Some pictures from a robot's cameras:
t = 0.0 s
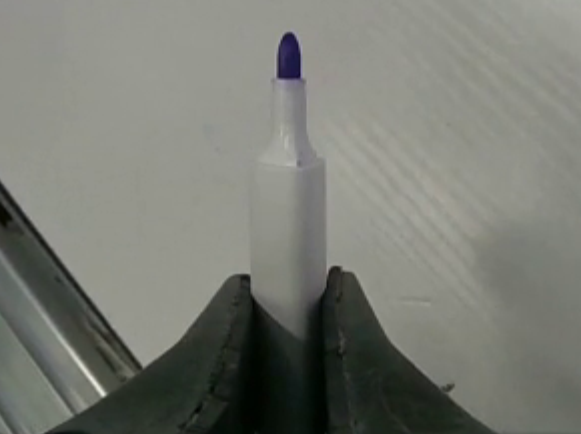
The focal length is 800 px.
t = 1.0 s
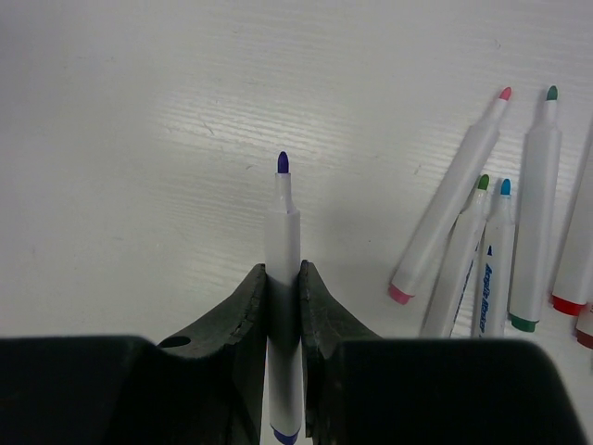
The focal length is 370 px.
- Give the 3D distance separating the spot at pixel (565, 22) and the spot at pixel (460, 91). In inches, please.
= 2.0
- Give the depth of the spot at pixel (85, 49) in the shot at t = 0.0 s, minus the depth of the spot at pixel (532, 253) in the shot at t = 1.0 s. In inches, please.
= 3.8
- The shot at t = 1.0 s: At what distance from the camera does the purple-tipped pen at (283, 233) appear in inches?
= 4.9
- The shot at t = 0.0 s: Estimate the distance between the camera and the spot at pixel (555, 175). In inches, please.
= 7.4
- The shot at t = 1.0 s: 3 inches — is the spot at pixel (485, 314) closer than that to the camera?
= No.
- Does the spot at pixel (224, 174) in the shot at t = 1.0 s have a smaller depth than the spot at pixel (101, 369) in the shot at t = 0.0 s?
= Yes.
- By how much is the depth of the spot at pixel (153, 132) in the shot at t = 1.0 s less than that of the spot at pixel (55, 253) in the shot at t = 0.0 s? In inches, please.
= 3.1
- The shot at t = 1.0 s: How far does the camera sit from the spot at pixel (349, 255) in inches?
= 7.6
